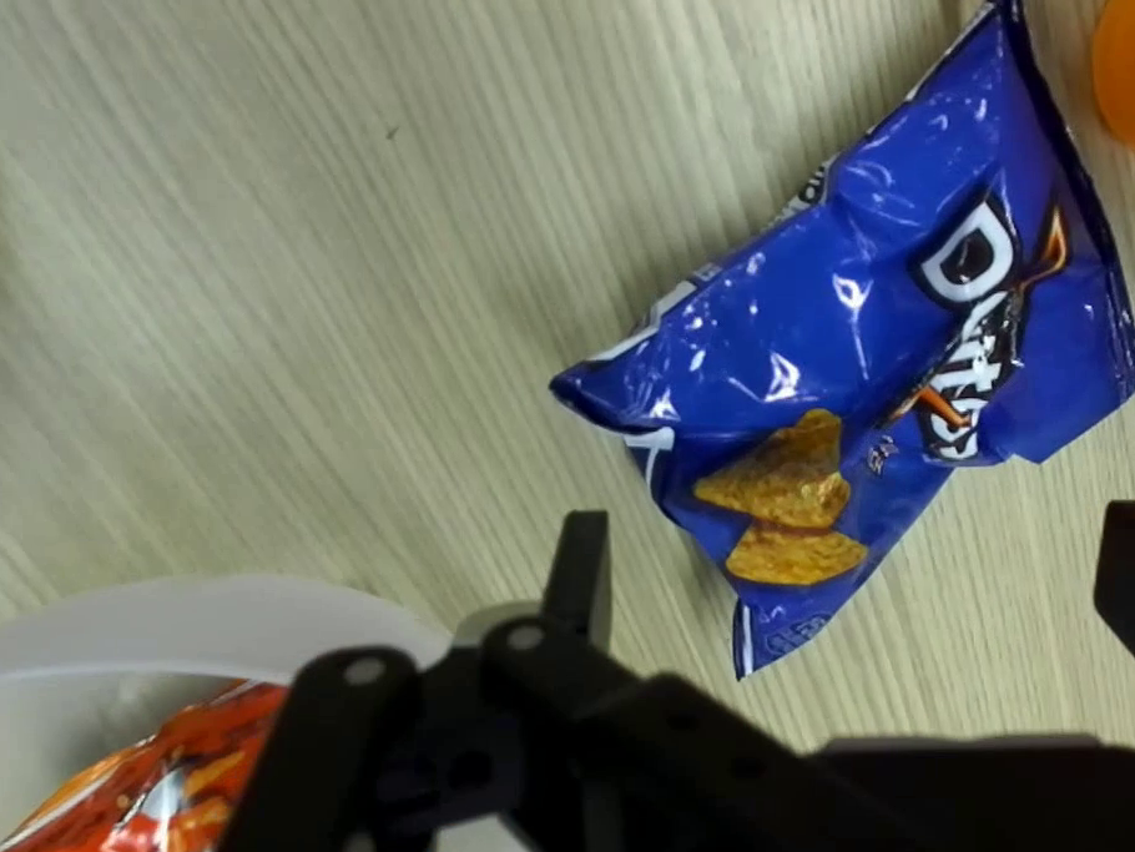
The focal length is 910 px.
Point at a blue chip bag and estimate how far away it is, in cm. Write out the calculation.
Position in the image: (901, 347)
Opposite edges: (657, 503), (1088, 178)
Size in pixels = √((1088 - 657)² + (503 - 178)²) = 540 px
Real size ≈ 13.2 cm
Distance from the camera = focal length × real size / size in pixels = 910 × 13.2 / 540 = 22.2 cm
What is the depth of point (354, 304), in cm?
23.5
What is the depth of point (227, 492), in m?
0.250
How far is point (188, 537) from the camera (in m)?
0.254
